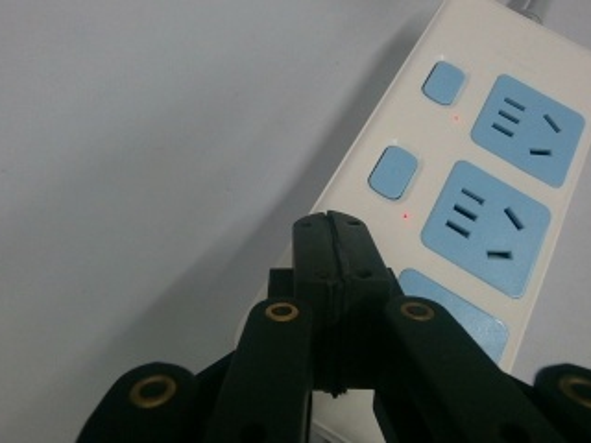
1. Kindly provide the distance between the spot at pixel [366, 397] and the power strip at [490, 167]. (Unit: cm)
8.7
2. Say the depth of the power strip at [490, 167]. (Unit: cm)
13.2
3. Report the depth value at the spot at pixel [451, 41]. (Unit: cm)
14.8
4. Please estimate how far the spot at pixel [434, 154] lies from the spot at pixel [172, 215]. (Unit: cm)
9.2
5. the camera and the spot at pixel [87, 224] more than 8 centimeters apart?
yes
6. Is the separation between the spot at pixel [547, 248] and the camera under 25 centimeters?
yes
